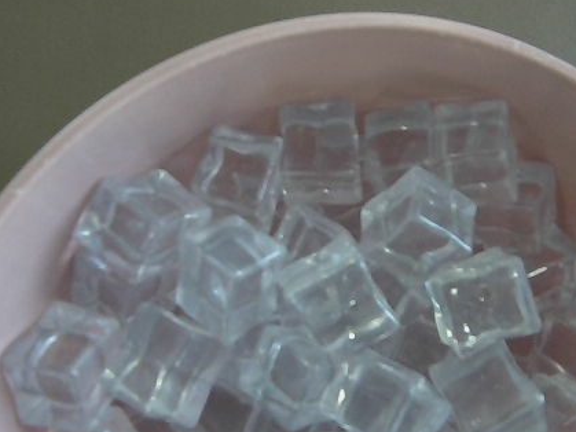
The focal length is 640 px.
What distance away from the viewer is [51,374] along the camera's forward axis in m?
0.161

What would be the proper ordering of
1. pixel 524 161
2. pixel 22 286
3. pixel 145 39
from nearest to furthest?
pixel 22 286
pixel 524 161
pixel 145 39

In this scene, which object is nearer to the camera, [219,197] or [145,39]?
[219,197]

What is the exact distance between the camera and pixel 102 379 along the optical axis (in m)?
0.163

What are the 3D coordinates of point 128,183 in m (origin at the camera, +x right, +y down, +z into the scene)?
(-0.040, -0.008, 0.163)

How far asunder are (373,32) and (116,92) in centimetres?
5.9

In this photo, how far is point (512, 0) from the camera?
0.840ft

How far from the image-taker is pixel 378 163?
0.558 feet

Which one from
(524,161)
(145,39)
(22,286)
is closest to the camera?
(22,286)

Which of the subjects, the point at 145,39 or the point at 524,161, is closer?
the point at 524,161

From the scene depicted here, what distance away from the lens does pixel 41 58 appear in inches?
9.10

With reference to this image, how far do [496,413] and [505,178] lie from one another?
0.062m

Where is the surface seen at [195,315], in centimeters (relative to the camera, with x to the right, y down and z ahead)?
(-2.3, 2.5, 16.3)

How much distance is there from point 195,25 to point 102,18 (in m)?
0.033

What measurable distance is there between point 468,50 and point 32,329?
0.423ft

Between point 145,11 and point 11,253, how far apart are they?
0.127 metres

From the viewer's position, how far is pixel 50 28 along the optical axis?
9.15 inches

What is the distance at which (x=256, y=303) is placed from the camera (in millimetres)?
161

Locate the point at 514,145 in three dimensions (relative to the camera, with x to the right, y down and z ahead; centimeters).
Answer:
(5.9, -1.8, 16.1)

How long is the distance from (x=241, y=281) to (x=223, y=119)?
44 mm

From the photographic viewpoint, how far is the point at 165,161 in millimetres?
173

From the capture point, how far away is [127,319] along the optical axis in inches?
6.63
